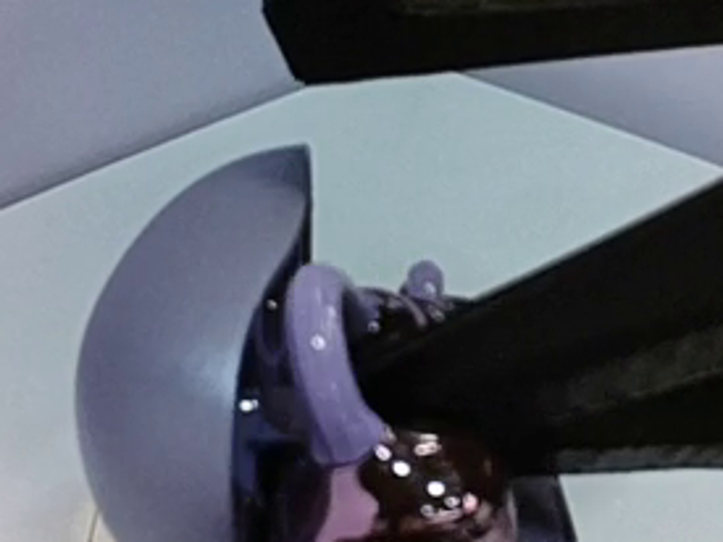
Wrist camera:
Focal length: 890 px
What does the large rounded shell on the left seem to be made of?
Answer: It seems to be made of smooth plastic.
distance camera pixel 503,469
In inches, please. No need to be exact.
Answer: Depth: 3 in.
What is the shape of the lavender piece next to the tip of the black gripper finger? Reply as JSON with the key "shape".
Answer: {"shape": "curved tube"}
which is deeper the spot at 400,509 or pixel 258,59
Answer: Pixel 258,59 is the farther one.
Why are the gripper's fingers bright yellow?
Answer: They aren't yellow; they're black.
